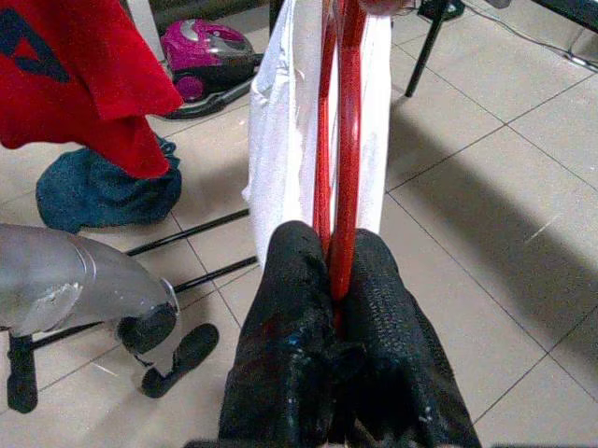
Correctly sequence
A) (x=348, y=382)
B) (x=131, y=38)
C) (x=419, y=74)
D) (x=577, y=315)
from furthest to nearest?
(x=419, y=74) → (x=577, y=315) → (x=131, y=38) → (x=348, y=382)

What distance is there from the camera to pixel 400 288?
0.069 metres

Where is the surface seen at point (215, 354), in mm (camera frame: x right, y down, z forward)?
(-176, 276, 811)

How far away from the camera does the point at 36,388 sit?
2.519 ft

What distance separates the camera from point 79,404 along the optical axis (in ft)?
2.500

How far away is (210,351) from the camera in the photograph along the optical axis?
0.804 metres

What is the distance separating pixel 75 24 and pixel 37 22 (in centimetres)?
3.2

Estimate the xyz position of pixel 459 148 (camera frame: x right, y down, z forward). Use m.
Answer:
(0.499, -0.236, 1.157)

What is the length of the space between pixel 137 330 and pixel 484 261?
82.9 centimetres

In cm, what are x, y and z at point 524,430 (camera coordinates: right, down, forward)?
(46.3, 41.7, 77.0)

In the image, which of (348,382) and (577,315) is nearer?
(348,382)

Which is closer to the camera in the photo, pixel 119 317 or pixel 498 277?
pixel 119 317

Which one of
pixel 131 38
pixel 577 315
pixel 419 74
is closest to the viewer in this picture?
pixel 131 38

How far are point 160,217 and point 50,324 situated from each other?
65.4cm

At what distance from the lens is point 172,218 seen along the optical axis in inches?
39.62

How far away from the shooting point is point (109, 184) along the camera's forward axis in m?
0.991

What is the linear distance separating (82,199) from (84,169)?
0.287 ft

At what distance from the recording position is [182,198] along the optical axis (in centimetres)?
104.5

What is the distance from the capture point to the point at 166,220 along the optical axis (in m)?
1.004

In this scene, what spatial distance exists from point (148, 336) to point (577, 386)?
88.3 centimetres

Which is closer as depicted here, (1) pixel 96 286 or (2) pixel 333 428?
(2) pixel 333 428

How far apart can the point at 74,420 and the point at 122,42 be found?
2.402 ft

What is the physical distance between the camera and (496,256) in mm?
969
